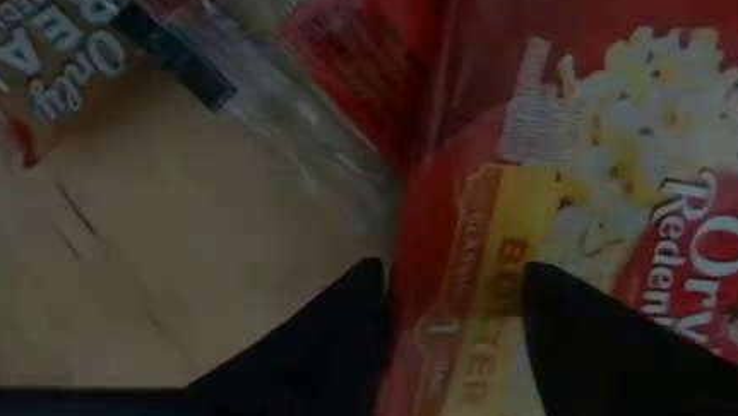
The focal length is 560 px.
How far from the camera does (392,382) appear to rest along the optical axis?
0.098 meters

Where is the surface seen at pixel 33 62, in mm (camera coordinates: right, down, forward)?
(-47, -21, 81)

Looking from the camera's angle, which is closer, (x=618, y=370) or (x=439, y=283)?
(x=618, y=370)

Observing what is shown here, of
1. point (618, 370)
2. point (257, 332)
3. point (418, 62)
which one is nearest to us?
point (618, 370)

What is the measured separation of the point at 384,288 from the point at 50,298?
5.8cm

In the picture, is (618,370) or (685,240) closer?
(618,370)

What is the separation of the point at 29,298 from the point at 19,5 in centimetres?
5.0

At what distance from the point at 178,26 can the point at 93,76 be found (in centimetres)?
1.5

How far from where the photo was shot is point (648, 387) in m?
0.060

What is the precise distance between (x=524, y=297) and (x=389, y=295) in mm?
27

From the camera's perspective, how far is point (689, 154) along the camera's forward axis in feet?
0.330

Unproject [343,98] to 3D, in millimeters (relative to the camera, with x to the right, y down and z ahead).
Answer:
(-4, -17, 88)

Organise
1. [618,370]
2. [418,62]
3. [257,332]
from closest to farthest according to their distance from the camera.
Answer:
[618,370] < [418,62] < [257,332]

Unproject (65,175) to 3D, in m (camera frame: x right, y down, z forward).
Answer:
(-0.050, -0.006, 0.096)

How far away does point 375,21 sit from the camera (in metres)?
0.085

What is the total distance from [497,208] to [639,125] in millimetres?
31

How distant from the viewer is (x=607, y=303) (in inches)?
3.20

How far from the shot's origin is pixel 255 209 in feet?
0.344

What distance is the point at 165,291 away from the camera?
0.343ft

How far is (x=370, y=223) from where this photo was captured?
0.106 m

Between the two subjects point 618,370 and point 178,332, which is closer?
point 618,370

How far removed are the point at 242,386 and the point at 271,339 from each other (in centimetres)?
1.2

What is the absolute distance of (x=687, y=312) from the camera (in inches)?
4.24
